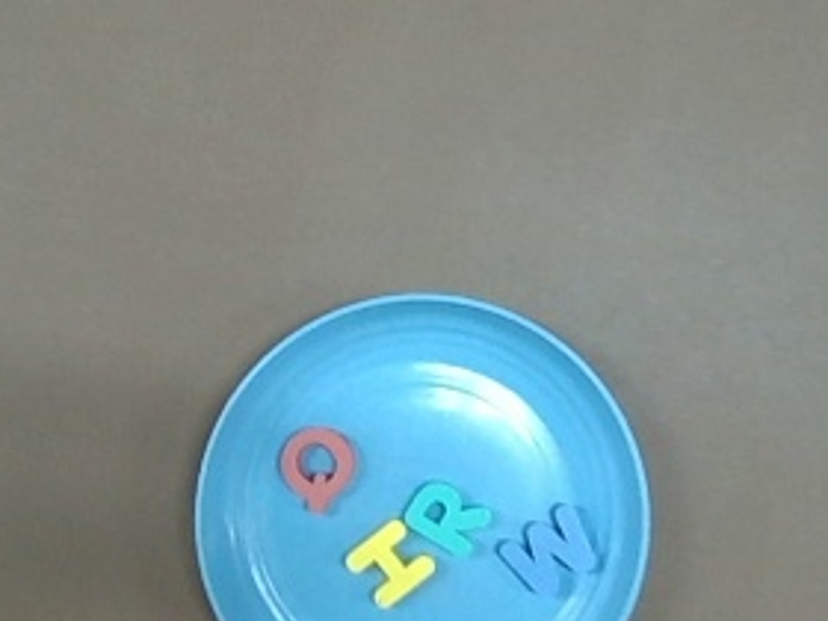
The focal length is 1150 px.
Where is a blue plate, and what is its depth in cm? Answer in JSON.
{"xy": [421, 501], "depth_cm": 51.0}
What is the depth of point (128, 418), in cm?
52.0
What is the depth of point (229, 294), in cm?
51.9
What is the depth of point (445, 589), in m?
0.512
